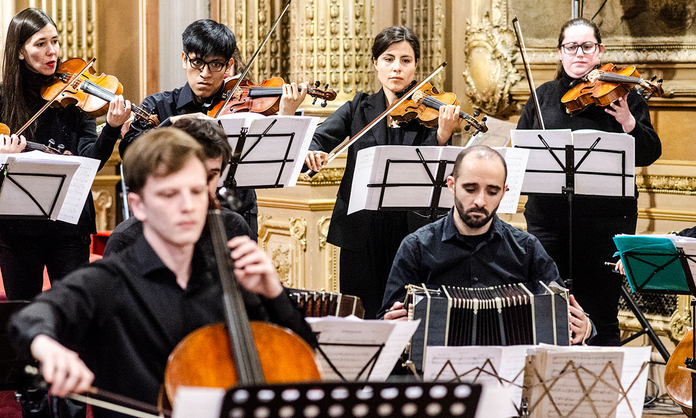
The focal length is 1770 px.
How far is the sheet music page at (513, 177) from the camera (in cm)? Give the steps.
Edges: (511, 147), (511, 213)
Physical size ~ 26.4 cm
Size in pixels = 213 - 147 = 66 px
Depth = focal length * physical size / size in pixels = 1770 * 26.4 / 66 = 708.0 cm
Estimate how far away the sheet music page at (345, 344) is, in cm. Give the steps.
Edges: (308, 323), (395, 323)
Physical size ~ 20.2 cm
Size in pixels = 395 - 308 = 87 px
Depth = focal length * physical size / size in pixels = 1770 * 20.2 / 87 = 411.0 cm
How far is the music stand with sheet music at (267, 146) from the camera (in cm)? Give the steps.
Edges: (216, 119), (318, 119)
Physical size ~ 38.6 cm
Size in pixels = 318 - 216 = 102 px
Depth = focal length * physical size / size in pixels = 1770 * 38.6 / 102 = 669.8 cm
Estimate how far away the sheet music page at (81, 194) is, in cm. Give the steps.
Edges: (82, 156), (74, 224)
Physical size ~ 25.1 cm
Size in pixels = sqrt((82 - 74)**2 + (224 - 156)**2) = 68 px
Depth = focal length * physical size / size in pixels = 1770 * 25.1 / 68 = 653.3 cm
